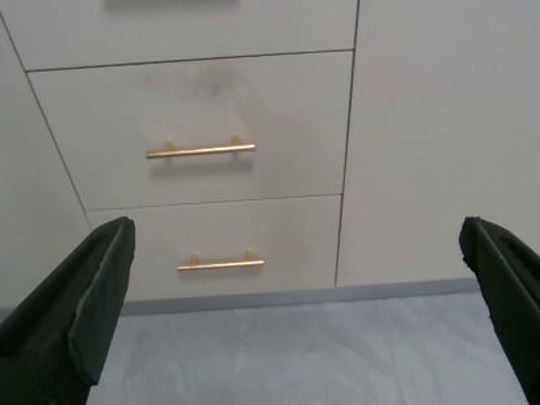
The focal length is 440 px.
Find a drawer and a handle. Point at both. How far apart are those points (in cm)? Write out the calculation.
Drawer: pixel (268, 100), depth ~ 56.9 cm
Handle: pixel (166, 153), depth ~ 60.1 cm
Difference in the image plane ~ 15.5 cm
Depth difference = 60.1 - 56.9 = 3.2 cm
Total distance = sqrt(difference in the image plane**2 + depth difference**2) = sqrt(15.5**2 + 3.2**2) = 15.8 cm
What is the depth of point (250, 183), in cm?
66.3
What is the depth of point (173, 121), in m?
0.578
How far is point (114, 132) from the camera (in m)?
0.580
